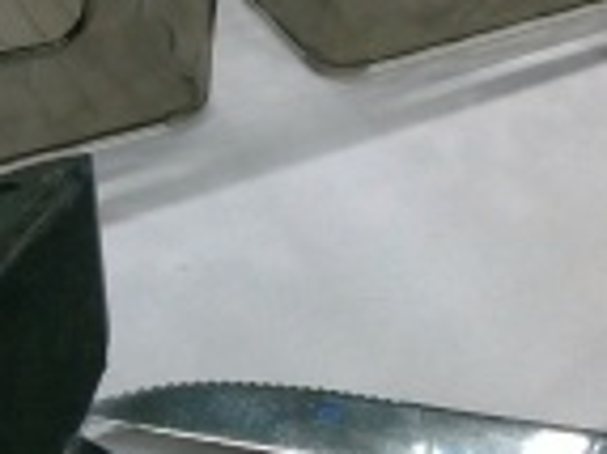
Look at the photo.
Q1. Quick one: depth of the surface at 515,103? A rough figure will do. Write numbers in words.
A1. Twenty-six centimetres

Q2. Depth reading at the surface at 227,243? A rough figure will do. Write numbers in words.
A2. Twenty centimetres

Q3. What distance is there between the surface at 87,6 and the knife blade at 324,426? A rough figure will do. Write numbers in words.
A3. Ten centimetres

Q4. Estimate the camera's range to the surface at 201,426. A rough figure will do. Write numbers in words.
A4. Seventeen centimetres

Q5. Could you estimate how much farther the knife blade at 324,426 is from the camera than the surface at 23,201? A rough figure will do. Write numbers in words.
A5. Eight centimetres

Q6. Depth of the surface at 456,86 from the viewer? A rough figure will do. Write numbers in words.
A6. Twenty-six centimetres

